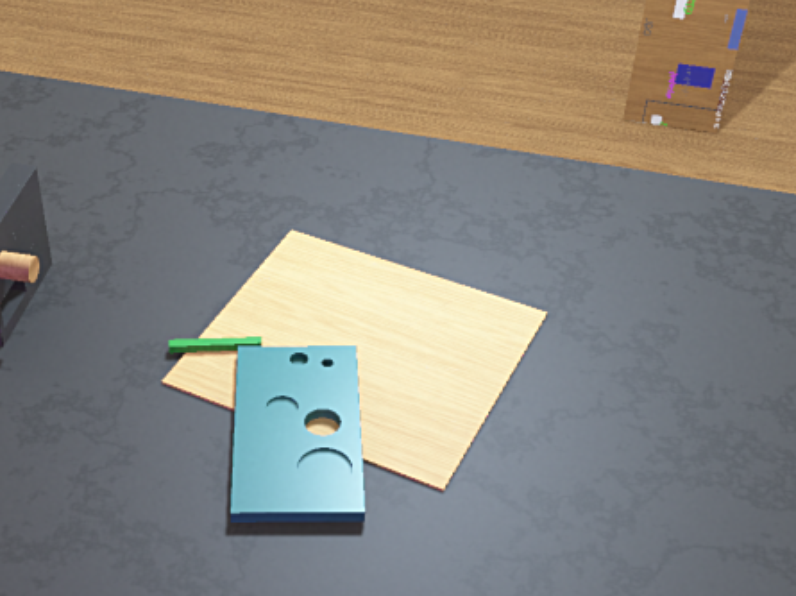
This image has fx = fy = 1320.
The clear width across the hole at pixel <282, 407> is 1 inch.
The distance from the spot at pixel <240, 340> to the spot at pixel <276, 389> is 3 inches.
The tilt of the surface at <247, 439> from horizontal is 0 deg.
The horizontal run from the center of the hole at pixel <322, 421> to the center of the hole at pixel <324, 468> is 2 inches.
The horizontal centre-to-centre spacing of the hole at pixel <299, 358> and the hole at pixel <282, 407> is 2 inches.
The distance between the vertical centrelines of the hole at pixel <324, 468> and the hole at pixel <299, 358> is 5 inches.
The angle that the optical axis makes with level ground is 41 deg.
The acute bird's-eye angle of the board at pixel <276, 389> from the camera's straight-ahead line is 6 deg.
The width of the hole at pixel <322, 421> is 1 inch.
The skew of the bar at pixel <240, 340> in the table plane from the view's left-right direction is 6 deg.
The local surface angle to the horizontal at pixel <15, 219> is 89 deg.
